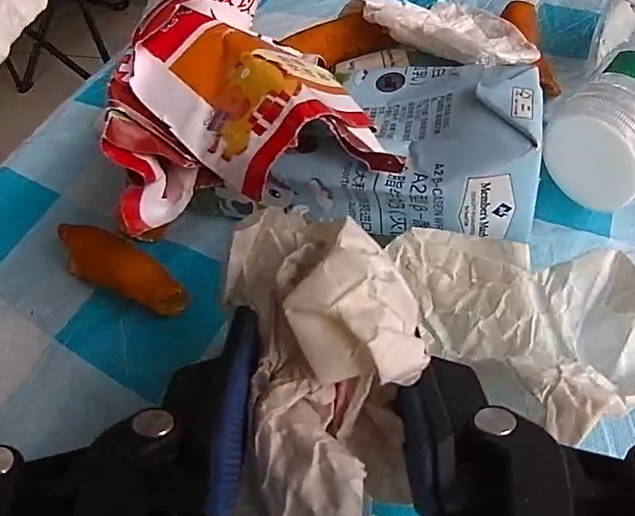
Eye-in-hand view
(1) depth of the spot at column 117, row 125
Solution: 139 mm
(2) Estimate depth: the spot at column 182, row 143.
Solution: 151 mm
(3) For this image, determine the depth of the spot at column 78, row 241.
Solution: 181 mm
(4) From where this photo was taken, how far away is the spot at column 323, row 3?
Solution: 295 mm
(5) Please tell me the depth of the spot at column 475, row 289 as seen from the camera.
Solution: 120 mm
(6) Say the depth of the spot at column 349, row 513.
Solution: 83 mm
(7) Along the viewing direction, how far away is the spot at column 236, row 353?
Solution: 100 mm
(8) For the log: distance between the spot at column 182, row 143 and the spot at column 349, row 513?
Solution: 113 mm
